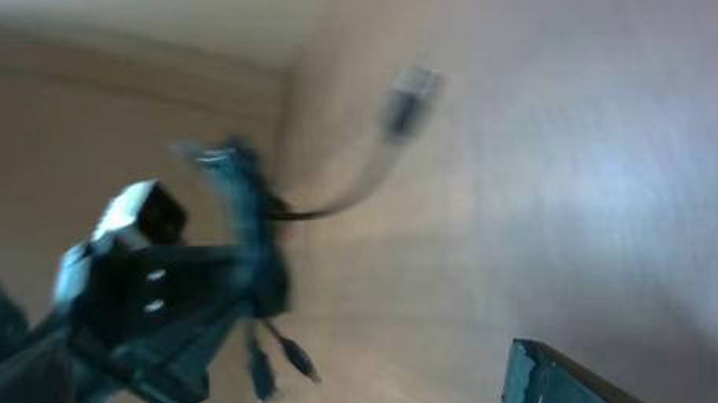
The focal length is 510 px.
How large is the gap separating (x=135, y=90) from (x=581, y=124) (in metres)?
0.85

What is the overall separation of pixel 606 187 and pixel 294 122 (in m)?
0.69

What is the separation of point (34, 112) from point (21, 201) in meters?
0.17

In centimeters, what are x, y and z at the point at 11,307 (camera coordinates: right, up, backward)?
(-20.4, -6.3, -28.1)

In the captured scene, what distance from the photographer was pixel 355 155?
61.7cm

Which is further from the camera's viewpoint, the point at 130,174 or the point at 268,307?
the point at 130,174

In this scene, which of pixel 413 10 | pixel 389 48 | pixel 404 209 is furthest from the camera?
pixel 389 48

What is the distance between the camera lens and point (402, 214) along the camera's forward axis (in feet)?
1.59

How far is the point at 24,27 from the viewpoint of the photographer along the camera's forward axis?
2.870 ft

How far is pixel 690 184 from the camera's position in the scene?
242 millimetres

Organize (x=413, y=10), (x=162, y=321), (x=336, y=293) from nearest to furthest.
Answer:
(x=162, y=321), (x=413, y=10), (x=336, y=293)

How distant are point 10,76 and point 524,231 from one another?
943 mm

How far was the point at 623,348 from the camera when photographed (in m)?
0.26

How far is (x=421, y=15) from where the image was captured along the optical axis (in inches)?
19.81

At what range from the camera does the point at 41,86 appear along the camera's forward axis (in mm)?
876

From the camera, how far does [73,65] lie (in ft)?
2.93

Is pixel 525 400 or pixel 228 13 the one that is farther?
pixel 228 13

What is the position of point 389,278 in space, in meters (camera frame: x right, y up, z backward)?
(0.027, -0.072, -0.494)

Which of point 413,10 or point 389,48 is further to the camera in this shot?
point 389,48

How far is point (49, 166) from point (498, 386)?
2.814 ft

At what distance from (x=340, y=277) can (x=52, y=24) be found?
742 mm

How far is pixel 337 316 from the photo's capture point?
599 millimetres

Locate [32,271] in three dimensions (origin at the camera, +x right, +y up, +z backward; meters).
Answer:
(-0.577, -0.124, -0.847)
